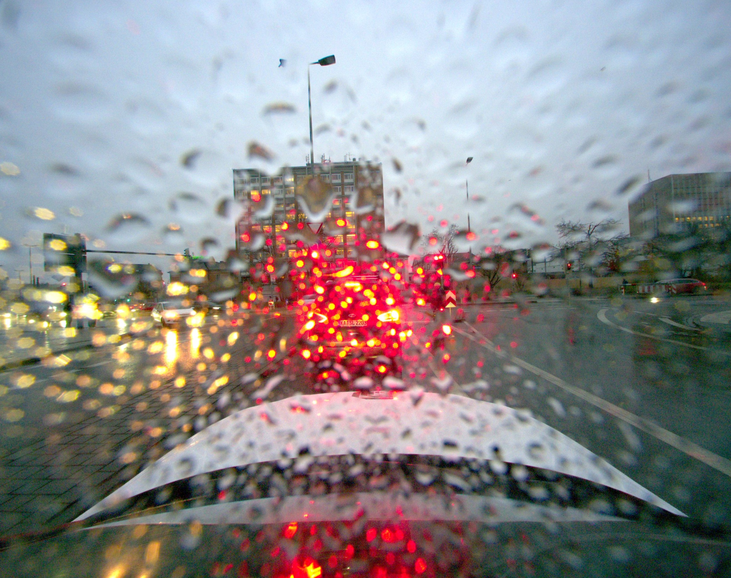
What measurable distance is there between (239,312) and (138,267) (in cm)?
5864

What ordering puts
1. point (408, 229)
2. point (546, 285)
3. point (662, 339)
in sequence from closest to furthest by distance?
point (662, 339) < point (408, 229) < point (546, 285)

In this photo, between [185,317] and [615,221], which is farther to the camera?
[615,221]

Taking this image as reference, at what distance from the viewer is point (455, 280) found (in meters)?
15.4

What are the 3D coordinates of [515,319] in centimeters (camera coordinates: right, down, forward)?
(620, 135, 1168)

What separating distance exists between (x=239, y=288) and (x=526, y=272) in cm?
6141

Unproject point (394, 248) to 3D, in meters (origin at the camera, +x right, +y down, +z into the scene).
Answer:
(1.42, -2.27, 16.01)

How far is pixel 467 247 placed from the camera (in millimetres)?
12177

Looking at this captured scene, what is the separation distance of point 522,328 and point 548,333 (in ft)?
3.51

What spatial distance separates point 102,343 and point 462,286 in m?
14.5

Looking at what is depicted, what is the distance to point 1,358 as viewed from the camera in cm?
787

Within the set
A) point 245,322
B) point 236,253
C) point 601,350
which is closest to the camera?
point 601,350

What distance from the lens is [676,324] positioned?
9343 millimetres

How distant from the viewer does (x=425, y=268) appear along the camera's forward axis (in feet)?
41.7

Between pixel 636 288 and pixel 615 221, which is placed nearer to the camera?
pixel 636 288

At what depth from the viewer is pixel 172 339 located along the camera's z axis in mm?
15535

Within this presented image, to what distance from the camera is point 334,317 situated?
4.83 meters

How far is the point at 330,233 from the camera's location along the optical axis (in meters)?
12.8

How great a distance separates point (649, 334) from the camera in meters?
7.95

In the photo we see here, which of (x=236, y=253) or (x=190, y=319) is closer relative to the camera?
(x=190, y=319)

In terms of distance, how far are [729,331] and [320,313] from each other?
11.2m

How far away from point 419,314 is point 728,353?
28.6 ft

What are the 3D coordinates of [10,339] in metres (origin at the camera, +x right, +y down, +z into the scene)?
(-17.46, 2.50, 13.25)
